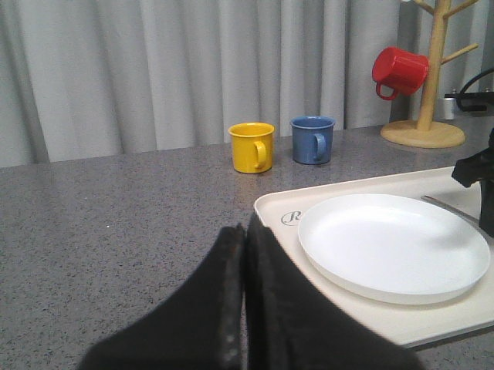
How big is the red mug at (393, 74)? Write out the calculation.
True span ≈ 9.6 cm
Endpoints: (372, 68), (422, 83)
Apparent span = √((422 - 372)² + (83 - 68)²) = 52 px
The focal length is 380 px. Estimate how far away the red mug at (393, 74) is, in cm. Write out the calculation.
Distance = focal length · true span / apparent span = 380 · 9.6 / 52 = 70.2 cm
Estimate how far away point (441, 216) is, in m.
0.437
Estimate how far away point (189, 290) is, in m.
0.079
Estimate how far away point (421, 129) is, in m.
0.769
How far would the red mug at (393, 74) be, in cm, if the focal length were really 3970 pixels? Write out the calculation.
Distance = focal length · true span / apparent span = 3970 · 9.6 / 52 = 732.9 cm
